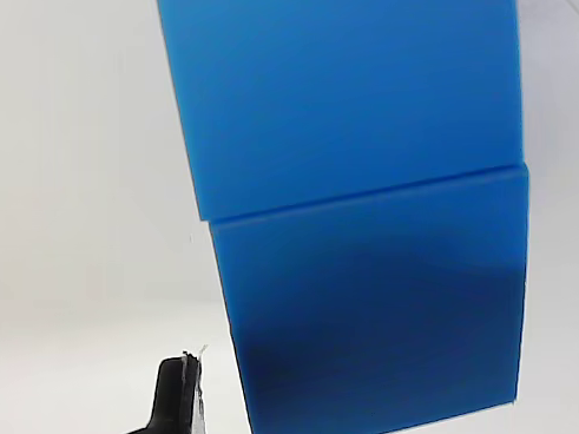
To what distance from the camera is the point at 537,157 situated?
0.646ft

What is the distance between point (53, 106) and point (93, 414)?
0.089 metres

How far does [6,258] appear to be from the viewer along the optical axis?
18.6 cm

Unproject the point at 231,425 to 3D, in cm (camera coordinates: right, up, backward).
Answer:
(-1.6, -5.8, -22.2)

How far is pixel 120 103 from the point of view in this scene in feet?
0.568

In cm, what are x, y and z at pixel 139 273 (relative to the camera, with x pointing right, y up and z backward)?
(-3.6, -1.3, -19.4)

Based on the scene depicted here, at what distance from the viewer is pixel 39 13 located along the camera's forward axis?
160mm

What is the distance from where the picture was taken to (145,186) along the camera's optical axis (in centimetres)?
18.4

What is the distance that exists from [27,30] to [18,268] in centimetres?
6.0

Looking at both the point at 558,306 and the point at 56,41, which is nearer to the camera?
the point at 56,41

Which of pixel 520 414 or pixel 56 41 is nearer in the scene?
pixel 56 41

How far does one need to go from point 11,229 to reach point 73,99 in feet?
0.119

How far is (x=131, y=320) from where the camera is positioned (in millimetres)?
200

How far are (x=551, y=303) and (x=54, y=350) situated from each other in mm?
137

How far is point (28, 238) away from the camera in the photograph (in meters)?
0.185

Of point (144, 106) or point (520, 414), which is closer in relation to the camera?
point (144, 106)

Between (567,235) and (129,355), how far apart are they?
4.78 inches

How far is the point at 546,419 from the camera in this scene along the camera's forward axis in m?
0.244

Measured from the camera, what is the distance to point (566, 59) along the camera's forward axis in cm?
18.5

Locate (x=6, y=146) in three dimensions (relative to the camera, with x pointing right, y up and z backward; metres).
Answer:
(-0.064, 0.016, -0.173)
